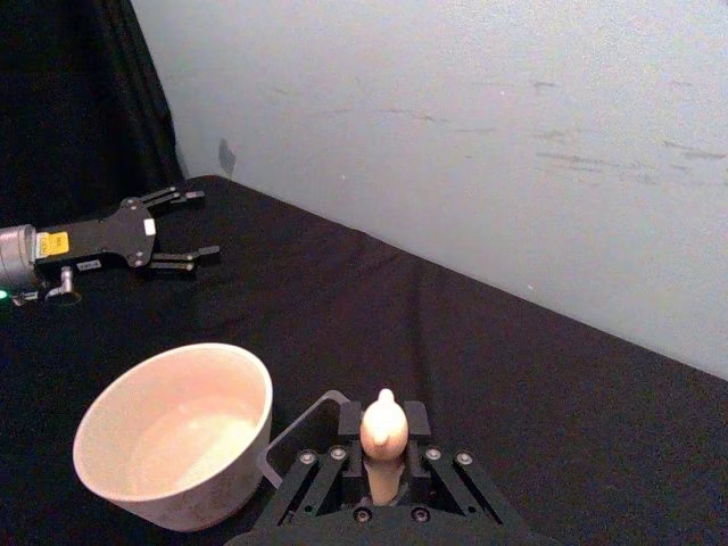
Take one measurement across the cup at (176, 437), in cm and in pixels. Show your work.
Actual size ≈ 12.7 cm
Opposite edges: (137, 516), (223, 345)
Apparent size = √((223 - 137)² + (516 - 345)²) = 191 px
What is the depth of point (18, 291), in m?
0.378
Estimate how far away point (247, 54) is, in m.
0.656
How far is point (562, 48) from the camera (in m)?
0.354
